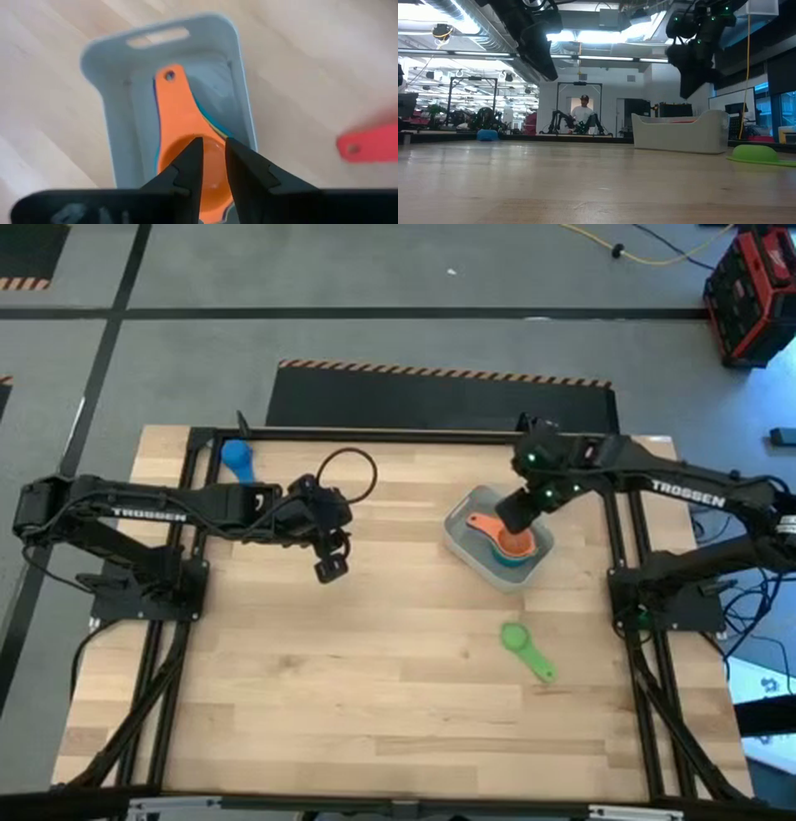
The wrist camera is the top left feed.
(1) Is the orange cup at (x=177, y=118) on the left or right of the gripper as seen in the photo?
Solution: Left for the orange cup at (x=177, y=118).
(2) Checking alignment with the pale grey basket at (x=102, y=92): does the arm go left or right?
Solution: My answer: left.
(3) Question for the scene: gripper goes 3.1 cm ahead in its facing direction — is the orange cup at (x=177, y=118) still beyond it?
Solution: yes
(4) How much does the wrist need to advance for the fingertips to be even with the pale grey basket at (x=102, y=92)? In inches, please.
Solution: 3.7 in ahead.
